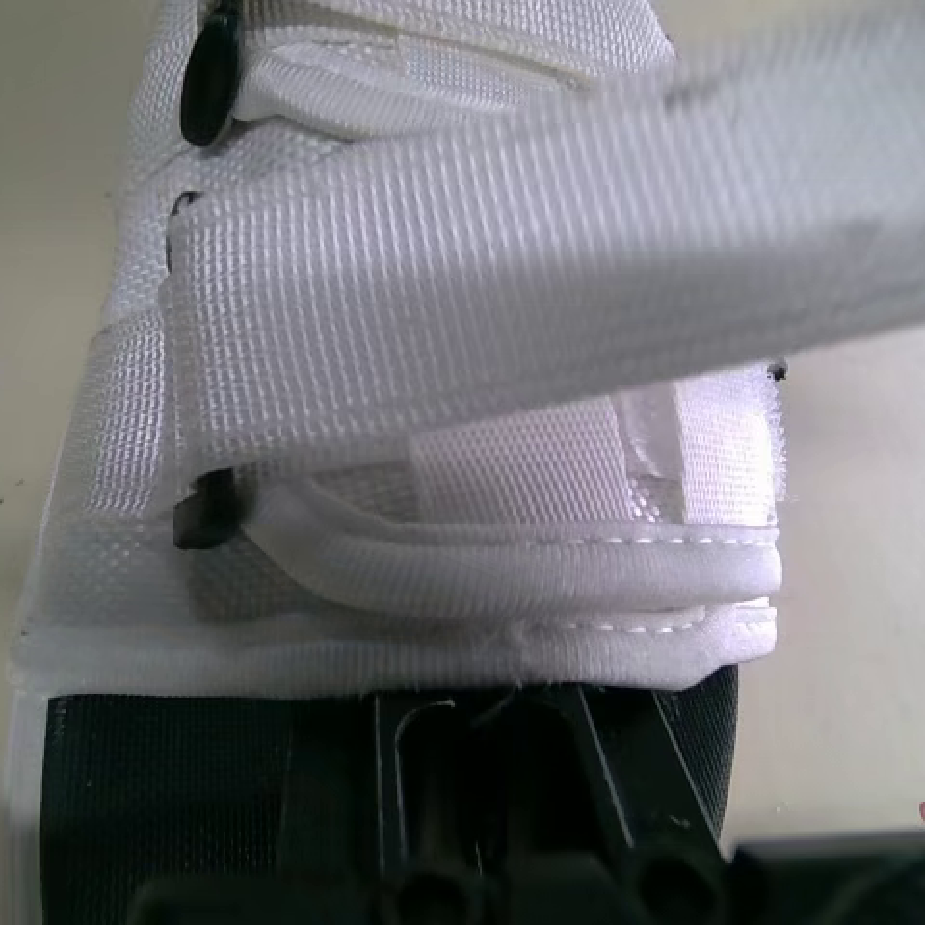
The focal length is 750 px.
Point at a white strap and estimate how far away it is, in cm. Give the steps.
Position in the image: (779, 197)
Endpoints: (552, 105), (622, 385)
Apparent size = sqrt((622 - 552)^2 + (385 - 105)^2) = 289 px
Actual size ≈ 2.6 cm
Distance from the camera = focal length * actual size / apparent size = 750 * 2.6 / 289 = 6.7 cm
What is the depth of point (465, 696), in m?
0.067
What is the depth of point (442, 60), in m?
0.082
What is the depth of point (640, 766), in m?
0.063
